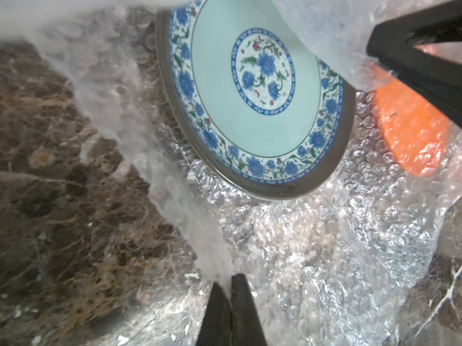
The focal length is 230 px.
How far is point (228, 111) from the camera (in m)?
0.136
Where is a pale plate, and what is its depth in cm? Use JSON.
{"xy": [263, 106], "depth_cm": 14.9}
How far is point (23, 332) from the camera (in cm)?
9.0
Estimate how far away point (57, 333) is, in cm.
9.6
